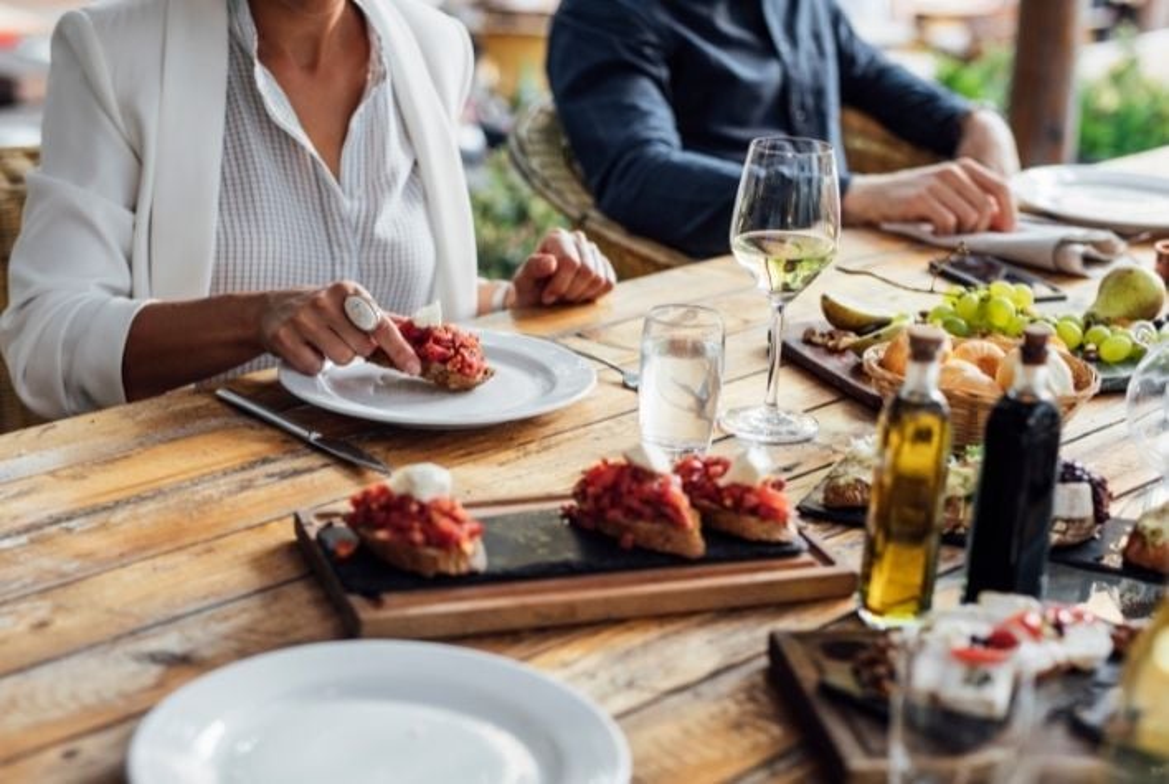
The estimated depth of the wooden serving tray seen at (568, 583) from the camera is 1.501 m.
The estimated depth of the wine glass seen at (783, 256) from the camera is 1.810 m.
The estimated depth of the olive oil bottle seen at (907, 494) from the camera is 1.455 m.
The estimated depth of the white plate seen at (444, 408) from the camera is 1.812 m.
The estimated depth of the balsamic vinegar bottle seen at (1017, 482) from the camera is 1.419 m.
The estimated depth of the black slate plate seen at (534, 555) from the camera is 1.514 m.
